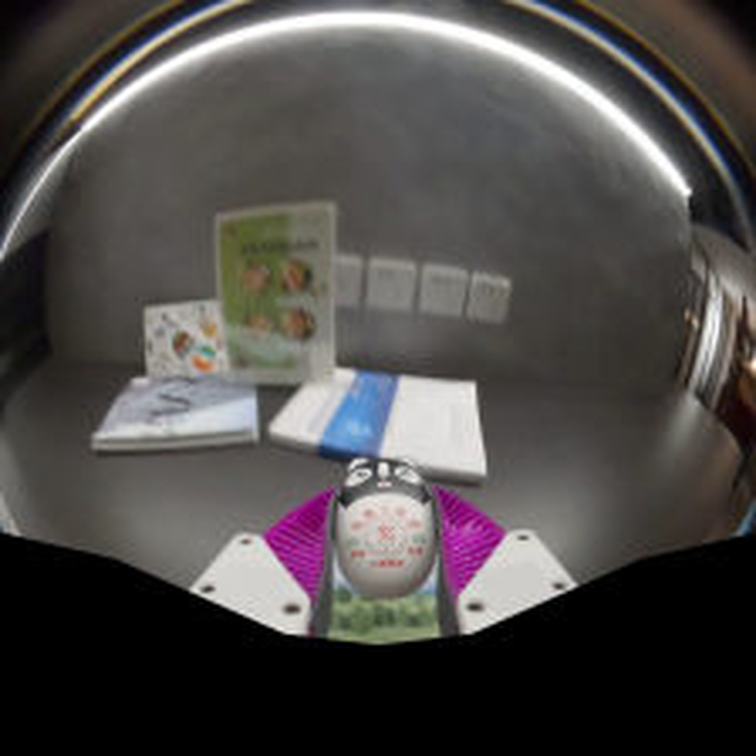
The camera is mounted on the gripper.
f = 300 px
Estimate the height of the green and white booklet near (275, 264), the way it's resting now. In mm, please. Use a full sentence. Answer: The green and white booklet near (275, 264) rises 313mm from the table.
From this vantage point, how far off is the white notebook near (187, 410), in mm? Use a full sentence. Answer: Seen from the camera, the white notebook near (187, 410) lies at a depth of 407mm.
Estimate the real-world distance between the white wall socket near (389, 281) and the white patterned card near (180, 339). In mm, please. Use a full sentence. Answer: A straight line from the white wall socket near (389, 281) to the white patterned card near (180, 339) would be 443mm long.
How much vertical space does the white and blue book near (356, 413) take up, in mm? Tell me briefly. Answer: The white and blue book near (356, 413) stands 33mm high.
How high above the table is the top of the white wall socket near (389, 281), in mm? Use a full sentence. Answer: The top of the white wall socket near (389, 281) is 236mm above the table.
